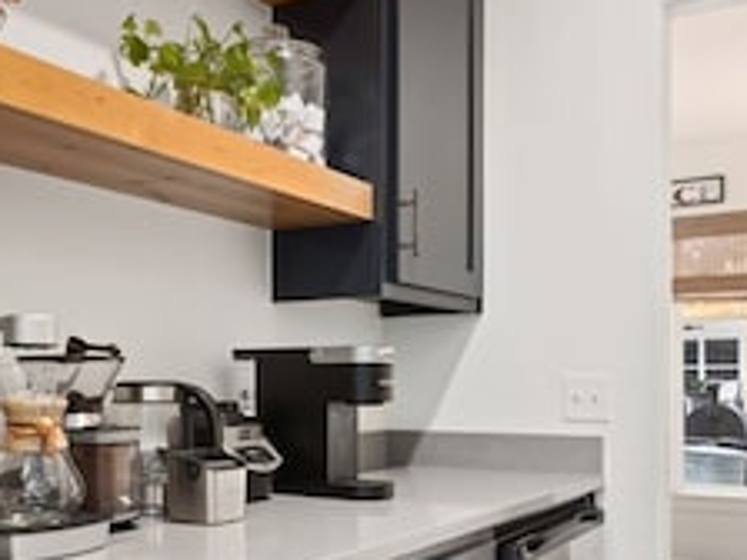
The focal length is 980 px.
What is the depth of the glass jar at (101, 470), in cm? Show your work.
Edge pixels: (115, 426), (115, 528)
Physical size ~ 16.3 cm
Apparent size = 528 - 426 = 102 px
Depth = focal length * physical size / apparent size = 980 * 16.3 / 102 = 156.6 cm
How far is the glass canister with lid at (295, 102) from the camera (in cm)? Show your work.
Edge pixels: (289, 31), (289, 154)
Physical size ~ 26.7 cm
Apparent size = 154 - 31 = 123 px
Depth = focal length * physical size / apparent size = 980 * 26.7 / 123 = 212.7 cm
